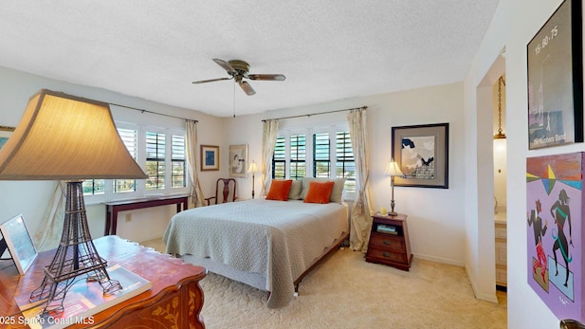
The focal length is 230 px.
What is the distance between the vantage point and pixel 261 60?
96.8 inches

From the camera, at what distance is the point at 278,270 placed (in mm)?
2061

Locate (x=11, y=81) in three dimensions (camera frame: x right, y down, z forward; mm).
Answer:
(-3392, -1008, 2689)

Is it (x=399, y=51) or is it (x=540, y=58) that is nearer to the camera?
(x=540, y=58)

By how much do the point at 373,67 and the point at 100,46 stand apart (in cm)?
284

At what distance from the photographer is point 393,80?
3.03 metres

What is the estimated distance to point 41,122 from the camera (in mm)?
732

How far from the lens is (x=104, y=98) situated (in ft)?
11.1

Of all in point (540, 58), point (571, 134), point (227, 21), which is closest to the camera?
point (571, 134)

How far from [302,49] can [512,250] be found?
2.21 meters

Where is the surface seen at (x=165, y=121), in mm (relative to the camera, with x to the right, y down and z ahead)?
(-2389, -802, 4222)

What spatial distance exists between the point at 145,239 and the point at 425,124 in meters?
4.92

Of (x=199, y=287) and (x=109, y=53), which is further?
(x=109, y=53)

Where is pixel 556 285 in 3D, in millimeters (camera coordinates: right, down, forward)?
(1004, 462, 880)

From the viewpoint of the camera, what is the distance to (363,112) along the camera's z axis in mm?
3623

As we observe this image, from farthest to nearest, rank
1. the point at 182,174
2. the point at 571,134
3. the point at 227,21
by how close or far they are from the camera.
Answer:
the point at 182,174 → the point at 227,21 → the point at 571,134

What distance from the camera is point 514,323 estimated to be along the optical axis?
132cm

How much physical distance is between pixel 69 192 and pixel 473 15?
2.71 meters

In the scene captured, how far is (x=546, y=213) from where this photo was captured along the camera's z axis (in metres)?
0.95

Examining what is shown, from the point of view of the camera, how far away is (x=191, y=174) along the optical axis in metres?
4.57

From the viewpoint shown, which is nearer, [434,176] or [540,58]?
[540,58]

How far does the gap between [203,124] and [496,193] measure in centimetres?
509

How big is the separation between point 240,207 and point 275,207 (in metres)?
0.49
